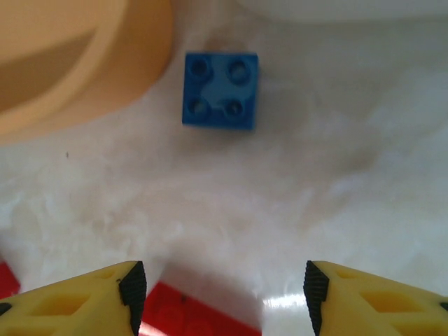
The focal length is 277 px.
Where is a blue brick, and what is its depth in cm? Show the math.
Location: (220, 92)
Opposite edges: (218, 127), (223, 53)
Size in pixels = sqrt((223 - 218)**2 + (127 - 53)**2) = 74 px
Physical size ~ 3.1 cm
Depth = focal length * physical size / size in pixels = 277 * 3.1 / 74 = 11.6 cm
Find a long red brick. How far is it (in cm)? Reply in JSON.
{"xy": [197, 316], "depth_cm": 13.9}
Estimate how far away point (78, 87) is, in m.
0.078
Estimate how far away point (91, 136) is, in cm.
15.1
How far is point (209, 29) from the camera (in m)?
0.134
